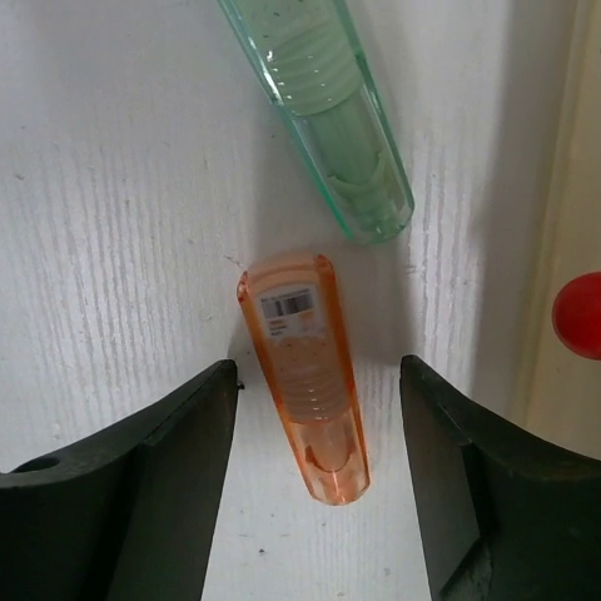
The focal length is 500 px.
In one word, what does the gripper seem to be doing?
Grasping
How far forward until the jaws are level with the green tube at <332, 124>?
2.7 centimetres
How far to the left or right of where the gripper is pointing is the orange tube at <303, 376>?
0.3 centimetres left
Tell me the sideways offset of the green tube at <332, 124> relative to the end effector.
0.5 centimetres right
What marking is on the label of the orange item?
A black-and-white barcode
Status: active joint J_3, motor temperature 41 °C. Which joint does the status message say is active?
J_3
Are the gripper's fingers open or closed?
The fingers are open, with a gap between them.
